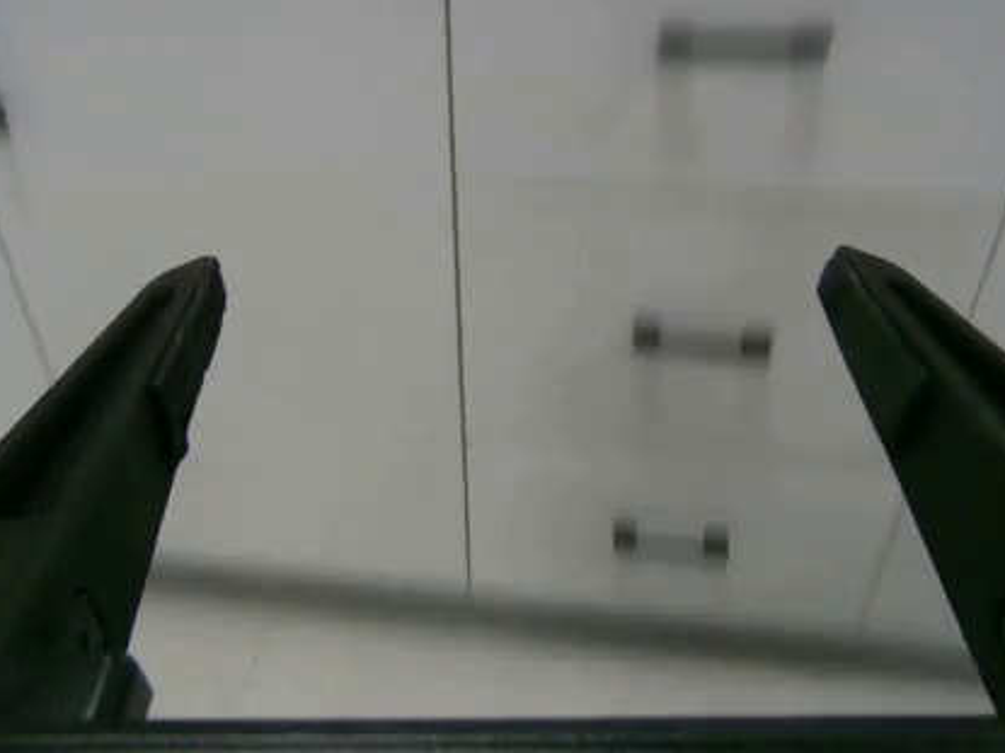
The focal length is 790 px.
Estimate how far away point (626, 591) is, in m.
0.746
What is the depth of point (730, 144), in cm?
52.2
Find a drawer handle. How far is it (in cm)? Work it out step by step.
Pixel: (790, 47)
Edges: (657, 43), (831, 43)
Size in the image = 831 - 657 = 174 px
Real size ≈ 10.6 cm
Depth = focal length · real size / size in the image = 790 · 10.6 / 174 = 48.1 cm
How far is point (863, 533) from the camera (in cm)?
67.6
